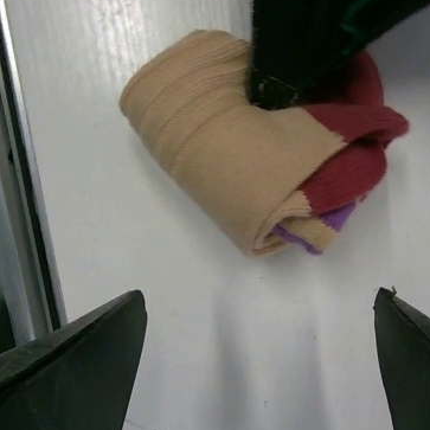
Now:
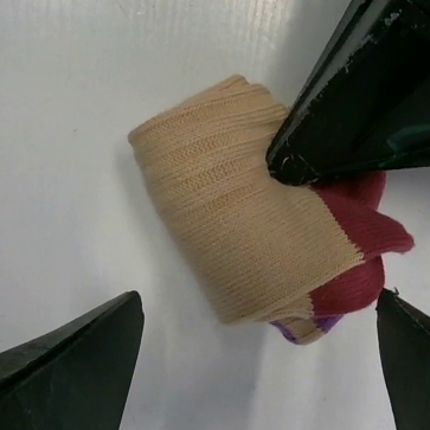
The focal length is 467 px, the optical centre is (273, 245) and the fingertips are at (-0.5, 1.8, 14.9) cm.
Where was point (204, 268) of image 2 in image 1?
[205, 198]
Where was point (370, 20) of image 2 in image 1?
out of view
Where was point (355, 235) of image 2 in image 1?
[335, 124]
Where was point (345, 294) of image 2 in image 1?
[341, 183]
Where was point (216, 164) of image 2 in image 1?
[186, 100]
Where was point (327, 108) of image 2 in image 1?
[268, 17]
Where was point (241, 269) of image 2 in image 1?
[231, 185]
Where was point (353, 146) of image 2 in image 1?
[308, 46]
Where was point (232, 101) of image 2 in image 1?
[191, 47]
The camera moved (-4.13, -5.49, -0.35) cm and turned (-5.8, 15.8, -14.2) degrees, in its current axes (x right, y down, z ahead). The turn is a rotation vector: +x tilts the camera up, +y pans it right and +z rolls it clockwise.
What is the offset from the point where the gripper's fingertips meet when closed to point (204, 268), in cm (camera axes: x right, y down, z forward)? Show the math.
Same point in image 1: (205, 198)
Lens distortion: small
With the camera's turn undone = (205, 198) rotated by (5.8, -15.8, 14.2) degrees = (85, 110)
Shift in y = 110 - 268 = -158 px
Pixels from centre = 110 - 245 = -135 px
Depth = (focal length × move down - pixels from centre × move ahead) / shift = (467 × (-5.49) - (-135) × (-0.35)) / (-158) = (-2563.83 - 47.25) / (-158) = -2611.08 / (-158) = 16.5 cm
Right of the camera = (x - centre x) × depth / focal length = (204 - 273) × 16.5 / 467 = -2.4 cm
Down from the camera = (y - centre y) × depth / focal length = (268 - 245) × 16.5 / 467 = 0.8 cm
From the fingertips = (right, down, depth) - fingertips = (-2.4, 0.8, 16.5) - (-0.5, 1.8, 14.9) = (-1.9, -1.0, 1.6) cm
Would closing now pinch that exact spot? no
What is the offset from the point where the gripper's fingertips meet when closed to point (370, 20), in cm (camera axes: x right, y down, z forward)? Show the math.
Same point in image 1: out of view, so can't triangulate
Depth ≈ 13.5 cm
Right of the camera = (x - centre x) × depth / focal length = (370 - 273) × 13.5 / 467 = 2.8 cm
Down from the camera = (y - centre y) × depth / focal length = (20 - 245) × 13.5 / 467 = -6.5 cm
From the fingertips = (right, down, depth) - fingertips = (2.8, -6.5, 13.5) - (-0.5, 1.8, 14.9) = (3.3, -8.3, -1.4) cm
Would closing now pinch that exact spot? no
